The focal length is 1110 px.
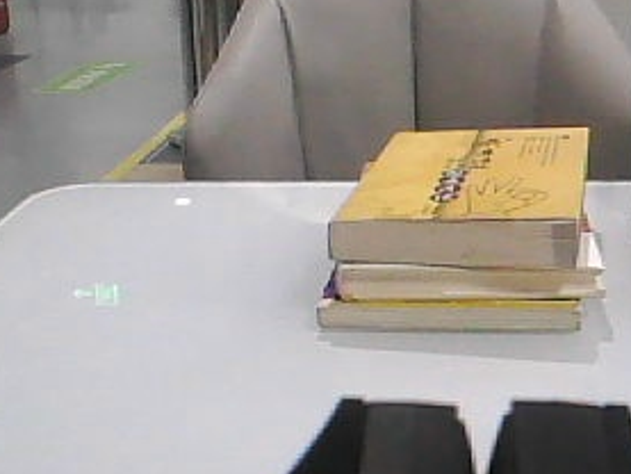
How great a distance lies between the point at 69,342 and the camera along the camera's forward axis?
0.661 meters

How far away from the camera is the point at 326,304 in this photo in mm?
653

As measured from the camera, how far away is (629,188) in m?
0.885

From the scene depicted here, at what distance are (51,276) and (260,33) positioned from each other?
473 mm

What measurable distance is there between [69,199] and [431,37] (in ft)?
1.499

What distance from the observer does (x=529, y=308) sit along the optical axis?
0.630 meters

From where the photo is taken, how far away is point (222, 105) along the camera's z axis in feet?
3.646

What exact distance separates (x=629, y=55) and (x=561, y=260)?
1.863 feet

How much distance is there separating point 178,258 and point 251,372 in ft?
0.628

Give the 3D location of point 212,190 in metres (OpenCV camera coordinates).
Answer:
(-0.082, -0.038, 0.933)

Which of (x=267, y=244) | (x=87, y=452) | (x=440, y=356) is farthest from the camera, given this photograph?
(x=267, y=244)

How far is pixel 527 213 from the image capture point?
0.627m

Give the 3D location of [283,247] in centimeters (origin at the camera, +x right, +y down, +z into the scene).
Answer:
(-2.2, 0.7, 79.5)

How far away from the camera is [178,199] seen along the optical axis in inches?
35.86

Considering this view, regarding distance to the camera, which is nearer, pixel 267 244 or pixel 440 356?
pixel 440 356

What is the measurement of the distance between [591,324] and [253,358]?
0.195 metres

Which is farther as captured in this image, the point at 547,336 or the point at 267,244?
the point at 267,244

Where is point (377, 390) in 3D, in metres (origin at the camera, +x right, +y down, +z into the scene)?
(0.032, 0.080, 0.580)

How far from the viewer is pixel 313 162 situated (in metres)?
1.178

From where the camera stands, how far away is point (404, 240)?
639mm

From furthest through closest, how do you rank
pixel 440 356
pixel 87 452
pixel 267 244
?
pixel 267 244
pixel 440 356
pixel 87 452

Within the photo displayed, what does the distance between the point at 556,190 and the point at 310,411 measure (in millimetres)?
211
